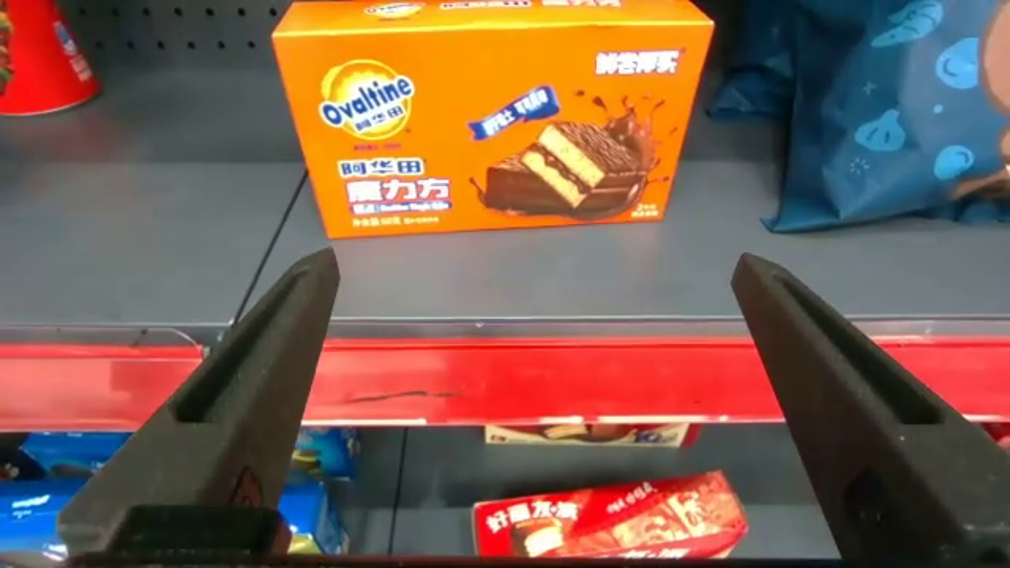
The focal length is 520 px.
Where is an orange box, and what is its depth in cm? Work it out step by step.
Position in the image: (491, 109)
Edges: (294, 119), (688, 119)
Apparent span = 688 − 294 = 394 px
True span ≈ 18.7 cm
Distance from the camera = focal length × true span ÷ apparent span = 520 × 18.7 ÷ 394 = 24.7 cm
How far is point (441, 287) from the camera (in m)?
0.246
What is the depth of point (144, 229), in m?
0.275
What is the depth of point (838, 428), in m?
0.086
